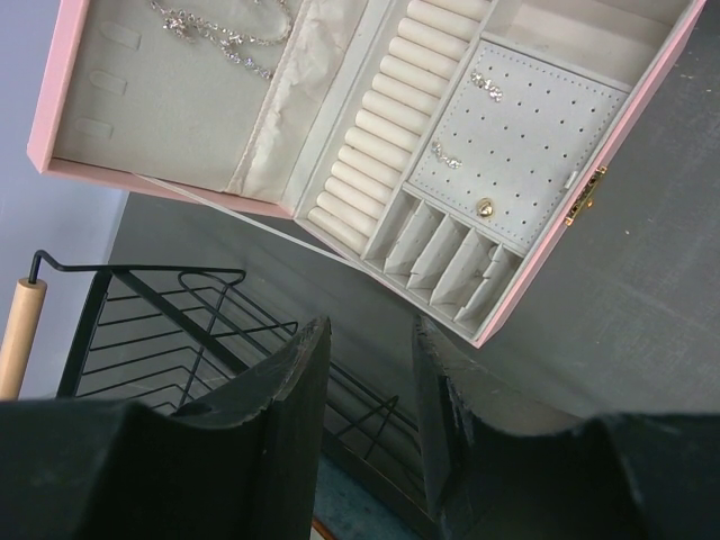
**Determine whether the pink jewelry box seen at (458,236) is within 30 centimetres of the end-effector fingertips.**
yes

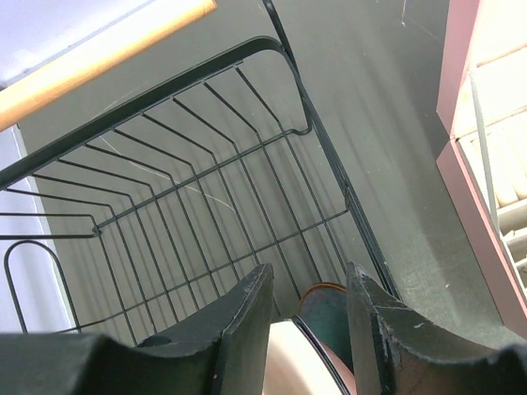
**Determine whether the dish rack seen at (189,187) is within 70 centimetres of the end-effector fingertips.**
yes

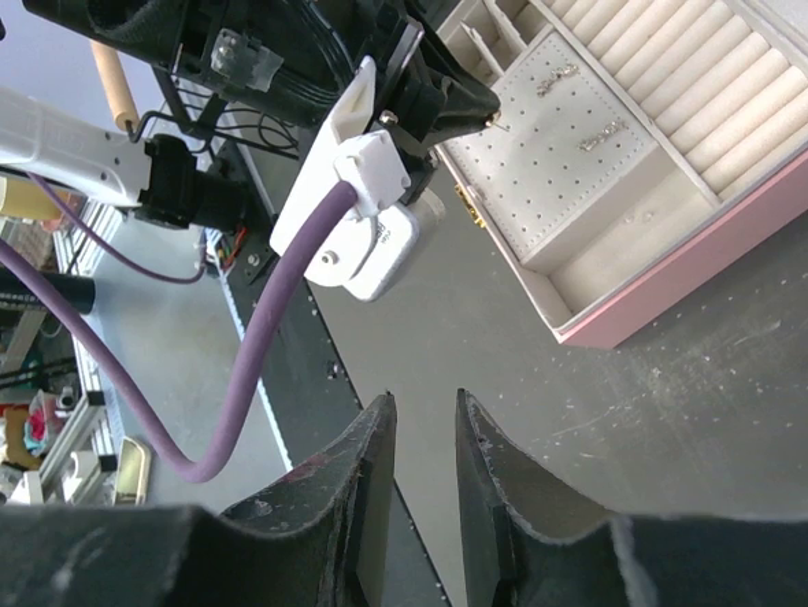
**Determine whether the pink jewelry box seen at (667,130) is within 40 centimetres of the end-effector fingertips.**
yes

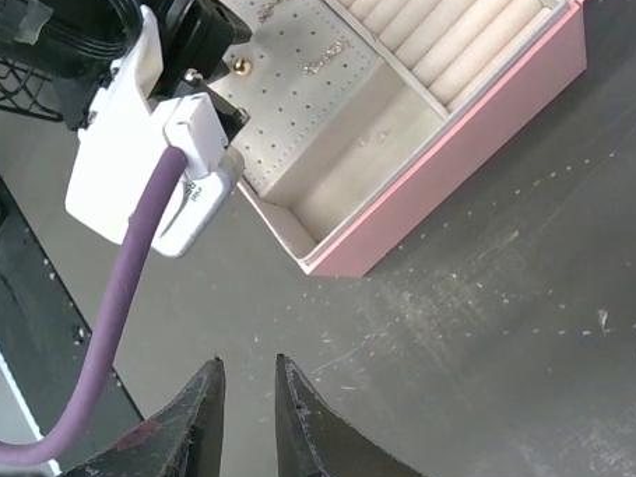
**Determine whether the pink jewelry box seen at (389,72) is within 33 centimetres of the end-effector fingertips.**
yes

